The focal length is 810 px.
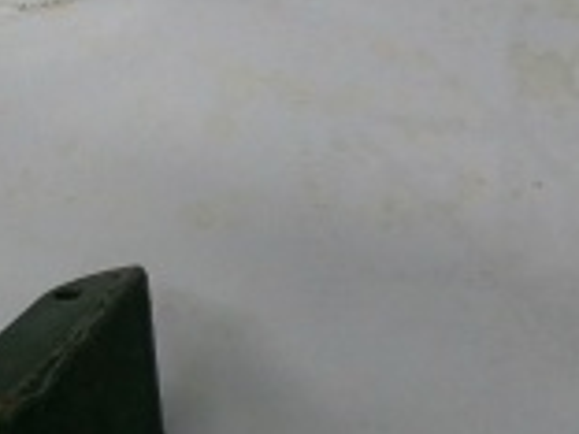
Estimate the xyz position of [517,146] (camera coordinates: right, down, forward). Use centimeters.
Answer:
(3.6, -1.1, 12.5)

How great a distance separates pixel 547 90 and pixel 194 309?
0.067m

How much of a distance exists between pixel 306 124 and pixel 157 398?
5.3 centimetres

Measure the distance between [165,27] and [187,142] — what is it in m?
0.025

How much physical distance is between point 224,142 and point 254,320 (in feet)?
0.102

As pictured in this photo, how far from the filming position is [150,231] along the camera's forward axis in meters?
0.121

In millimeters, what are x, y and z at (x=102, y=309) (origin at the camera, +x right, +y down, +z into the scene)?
(-17, 9, 78)

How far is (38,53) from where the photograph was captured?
0.464ft

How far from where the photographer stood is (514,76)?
0.133 metres

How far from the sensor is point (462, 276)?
113 mm

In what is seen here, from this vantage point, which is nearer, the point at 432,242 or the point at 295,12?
the point at 432,242

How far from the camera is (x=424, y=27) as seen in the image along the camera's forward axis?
0.140 m

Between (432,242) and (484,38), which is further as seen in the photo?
(484,38)

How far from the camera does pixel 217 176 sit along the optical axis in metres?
0.126

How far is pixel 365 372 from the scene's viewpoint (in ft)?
0.350

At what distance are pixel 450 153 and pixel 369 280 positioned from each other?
0.026 metres

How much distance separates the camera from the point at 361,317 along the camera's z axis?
11.1cm

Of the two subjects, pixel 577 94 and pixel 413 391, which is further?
pixel 577 94

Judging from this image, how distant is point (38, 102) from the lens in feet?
0.445

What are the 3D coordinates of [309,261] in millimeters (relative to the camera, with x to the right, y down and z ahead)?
(3, 7, 116)
